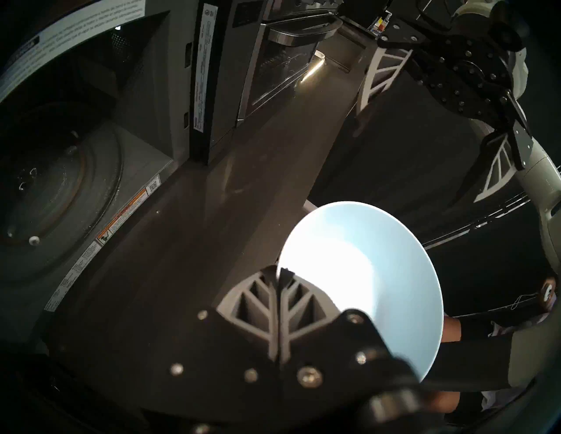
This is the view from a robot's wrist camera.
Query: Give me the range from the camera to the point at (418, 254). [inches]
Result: 6.7 inches
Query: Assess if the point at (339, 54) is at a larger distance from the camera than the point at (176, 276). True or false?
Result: True
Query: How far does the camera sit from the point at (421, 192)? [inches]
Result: 39.3 inches
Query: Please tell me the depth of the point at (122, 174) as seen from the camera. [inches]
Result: 11.8 inches
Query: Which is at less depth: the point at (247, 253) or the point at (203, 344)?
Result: The point at (203, 344)
